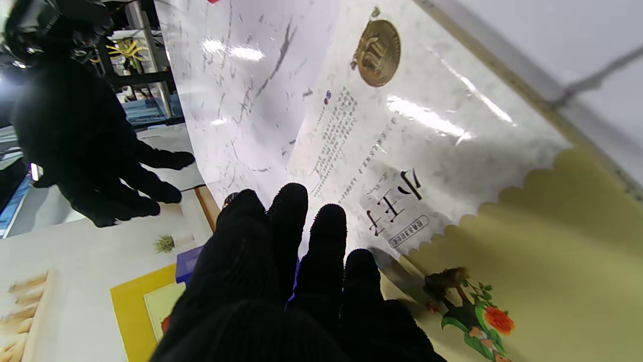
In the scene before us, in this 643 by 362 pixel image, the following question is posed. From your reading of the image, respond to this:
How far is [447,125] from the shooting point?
110 millimetres

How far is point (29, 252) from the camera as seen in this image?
0.917m

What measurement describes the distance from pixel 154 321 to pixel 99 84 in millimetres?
287

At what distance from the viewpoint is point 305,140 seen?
0.705 feet

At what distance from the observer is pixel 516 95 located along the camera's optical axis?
0.088 m

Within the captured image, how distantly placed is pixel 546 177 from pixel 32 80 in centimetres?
34.6

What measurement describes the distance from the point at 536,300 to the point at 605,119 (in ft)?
0.215

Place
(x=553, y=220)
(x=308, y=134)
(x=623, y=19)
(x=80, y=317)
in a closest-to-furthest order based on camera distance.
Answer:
(x=623, y=19) → (x=553, y=220) → (x=308, y=134) → (x=80, y=317)

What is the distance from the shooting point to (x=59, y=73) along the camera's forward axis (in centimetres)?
23.2

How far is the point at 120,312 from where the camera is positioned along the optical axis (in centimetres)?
34.9

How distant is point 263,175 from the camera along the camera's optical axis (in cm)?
34.4

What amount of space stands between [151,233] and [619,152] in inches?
45.79

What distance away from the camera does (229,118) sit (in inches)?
15.90

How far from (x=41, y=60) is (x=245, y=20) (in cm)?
17.6

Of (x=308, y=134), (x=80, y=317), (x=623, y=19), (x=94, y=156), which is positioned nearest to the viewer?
(x=623, y=19)

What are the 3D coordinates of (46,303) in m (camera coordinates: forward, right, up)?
(0.764, -0.749, -0.322)

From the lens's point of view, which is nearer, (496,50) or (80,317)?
(496,50)

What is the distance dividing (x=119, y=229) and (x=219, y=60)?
36.95 inches

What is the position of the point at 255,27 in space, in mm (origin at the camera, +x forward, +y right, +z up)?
(238, -48, 141)

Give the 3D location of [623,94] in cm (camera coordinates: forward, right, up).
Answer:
(6.6, 7.8, 2.4)

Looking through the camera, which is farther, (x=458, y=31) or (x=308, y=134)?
(x=308, y=134)

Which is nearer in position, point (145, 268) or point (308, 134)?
point (308, 134)

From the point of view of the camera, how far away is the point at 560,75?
7.6 centimetres
